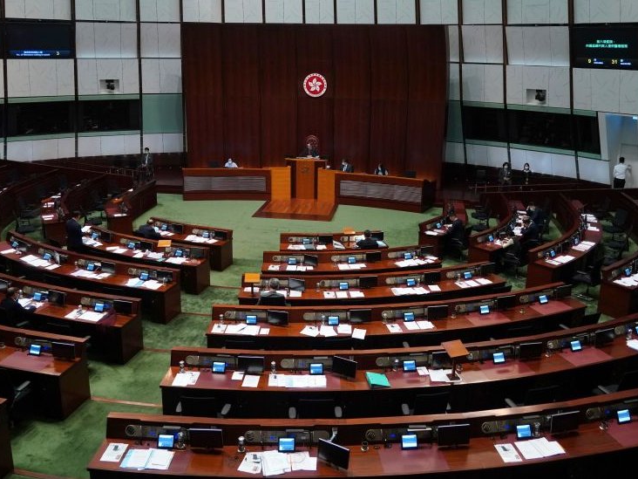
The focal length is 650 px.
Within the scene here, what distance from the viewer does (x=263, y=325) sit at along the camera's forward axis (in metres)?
9.14

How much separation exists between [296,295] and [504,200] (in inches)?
354

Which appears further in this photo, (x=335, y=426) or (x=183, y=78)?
(x=183, y=78)

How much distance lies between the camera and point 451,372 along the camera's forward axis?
7.73 m

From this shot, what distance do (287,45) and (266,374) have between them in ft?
49.2

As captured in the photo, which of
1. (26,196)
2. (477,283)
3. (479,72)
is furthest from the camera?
(479,72)

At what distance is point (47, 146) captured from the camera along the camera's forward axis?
21859 millimetres

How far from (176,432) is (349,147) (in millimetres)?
15826

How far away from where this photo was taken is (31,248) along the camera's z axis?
12172 mm

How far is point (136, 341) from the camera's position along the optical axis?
9.80 m

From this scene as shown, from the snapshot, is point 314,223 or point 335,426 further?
point 314,223

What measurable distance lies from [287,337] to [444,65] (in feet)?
43.8

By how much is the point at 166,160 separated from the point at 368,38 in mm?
8339

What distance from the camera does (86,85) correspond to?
21.7 metres

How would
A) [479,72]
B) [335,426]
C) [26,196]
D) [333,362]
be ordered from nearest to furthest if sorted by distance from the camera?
[335,426] < [333,362] < [26,196] < [479,72]

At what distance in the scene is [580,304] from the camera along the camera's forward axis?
385 inches

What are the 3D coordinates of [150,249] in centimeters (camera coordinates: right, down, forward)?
(-333, 19, 1279)

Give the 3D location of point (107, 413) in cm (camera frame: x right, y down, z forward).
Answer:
(-268, 220, 823)

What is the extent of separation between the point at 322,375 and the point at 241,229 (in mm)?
9511

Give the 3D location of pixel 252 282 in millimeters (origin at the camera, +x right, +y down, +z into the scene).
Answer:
(-1011, 647, 9828)

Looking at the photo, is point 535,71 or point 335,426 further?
point 535,71

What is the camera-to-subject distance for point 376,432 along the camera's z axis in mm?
6324

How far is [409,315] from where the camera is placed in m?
9.34
